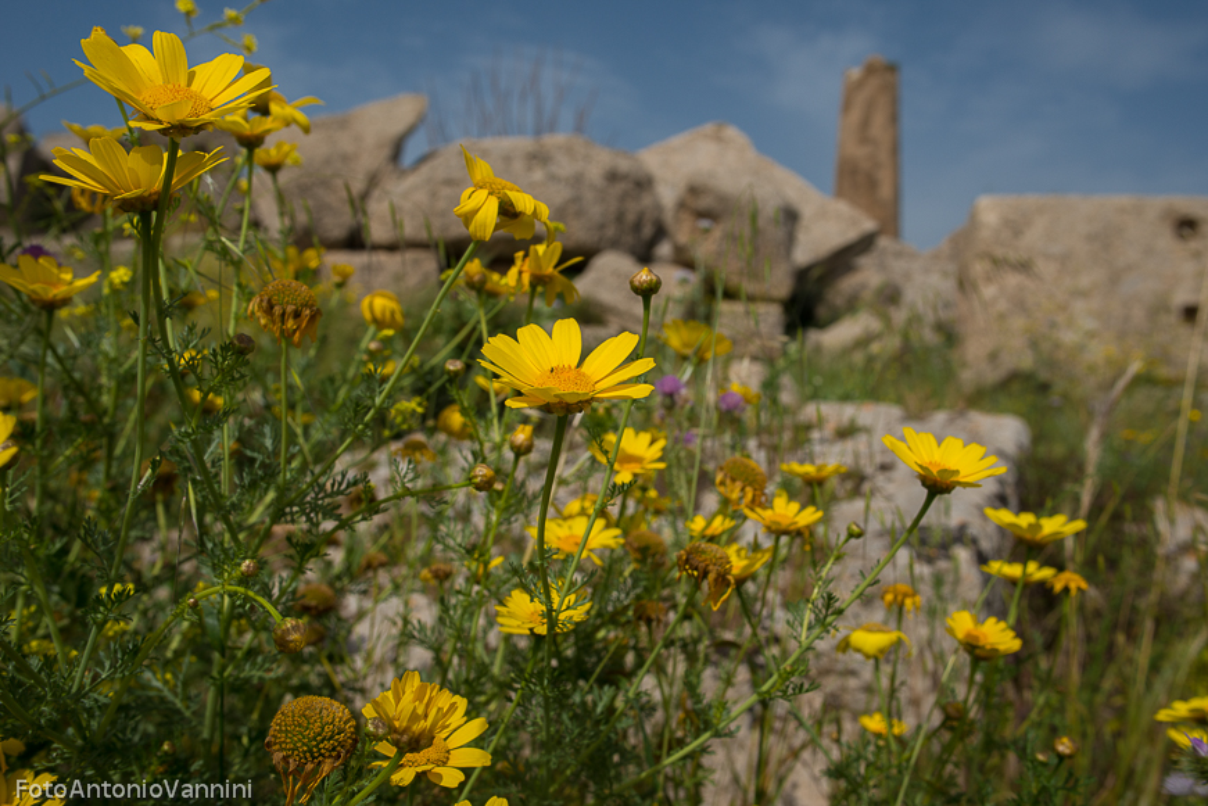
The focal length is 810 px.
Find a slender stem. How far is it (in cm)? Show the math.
Location: (42, 418)
Endpoints: (36, 518), (47, 310)
Size in the image = √((47 − 36)² + (518 − 310)²) = 208 px
Physical size ≈ 8.7 cm
Distance = focal length × physical size ÷ size in the image = 810 × 8.7 ÷ 208 = 33.9 cm
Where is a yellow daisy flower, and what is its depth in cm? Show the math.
Location: (169, 82)
Endpoints: (76, 61), (251, 101)
Size in the image = √((251 − 76)² + (101 − 61)²) = 180 px
Physical size ≈ 5.0 cm
Distance = focal length × physical size ÷ size in the image = 810 × 5.0 ÷ 180 = 22.5 cm
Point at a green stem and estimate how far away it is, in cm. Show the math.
Location: (794, 656)
Endpoints: (613, 792), (935, 495)
Size in the image = √((935 − 613)² + (792 − 495)²) = 438 px
Physical size ≈ 14.5 cm
Distance = focal length × physical size ÷ size in the image = 810 × 14.5 ÷ 438 = 26.8 cm
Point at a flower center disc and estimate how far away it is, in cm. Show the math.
Location: (176, 95)
Endpoints: (139, 96), (212, 106)
Size in the image = √((212 − 139)² + (106 − 96)²) = 74 px
Physical size ≈ 2.1 cm
Distance = focal length × physical size ÷ size in the image = 810 × 2.1 ÷ 74 = 23.0 cm
